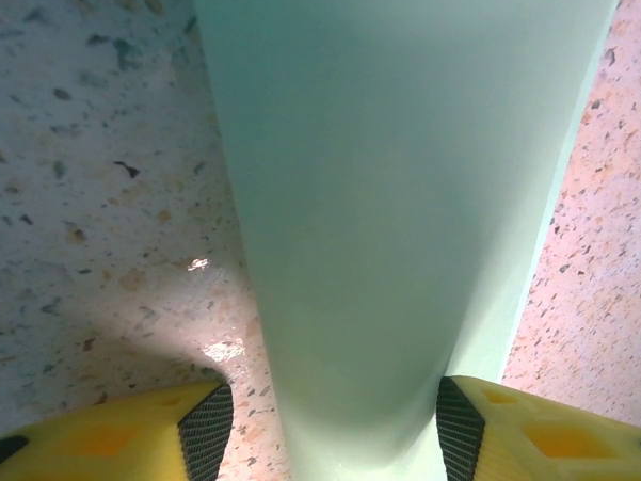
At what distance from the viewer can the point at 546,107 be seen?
8.9 centimetres

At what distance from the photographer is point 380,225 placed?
8.2 centimetres

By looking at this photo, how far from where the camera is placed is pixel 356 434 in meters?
0.12

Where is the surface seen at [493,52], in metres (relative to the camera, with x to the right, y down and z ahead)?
(0.031, -0.034, 0.074)

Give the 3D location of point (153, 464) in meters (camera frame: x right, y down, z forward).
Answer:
(-0.025, 0.033, 0.061)

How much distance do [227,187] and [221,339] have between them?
0.108 feet

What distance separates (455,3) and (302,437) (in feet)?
0.34

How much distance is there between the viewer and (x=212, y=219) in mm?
69

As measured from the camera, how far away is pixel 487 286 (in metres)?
0.11

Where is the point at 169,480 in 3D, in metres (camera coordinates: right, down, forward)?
(-0.024, 0.039, 0.066)

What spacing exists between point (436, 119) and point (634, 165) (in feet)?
0.27

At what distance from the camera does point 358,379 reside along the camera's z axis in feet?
0.34

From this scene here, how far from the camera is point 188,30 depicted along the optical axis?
2.11 inches

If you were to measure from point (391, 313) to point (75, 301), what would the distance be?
6.3 centimetres

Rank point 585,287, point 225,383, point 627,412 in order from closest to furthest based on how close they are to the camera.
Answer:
point 225,383 < point 585,287 < point 627,412

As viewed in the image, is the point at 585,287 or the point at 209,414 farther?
the point at 585,287

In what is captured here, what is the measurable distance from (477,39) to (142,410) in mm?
86

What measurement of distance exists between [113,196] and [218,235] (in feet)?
0.06

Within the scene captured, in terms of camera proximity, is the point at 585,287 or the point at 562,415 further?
the point at 585,287

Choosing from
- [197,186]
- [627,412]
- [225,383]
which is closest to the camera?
[197,186]

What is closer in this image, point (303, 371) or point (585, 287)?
point (303, 371)

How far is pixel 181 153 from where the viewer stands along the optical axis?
61 millimetres

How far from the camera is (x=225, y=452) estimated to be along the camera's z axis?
10.2 cm
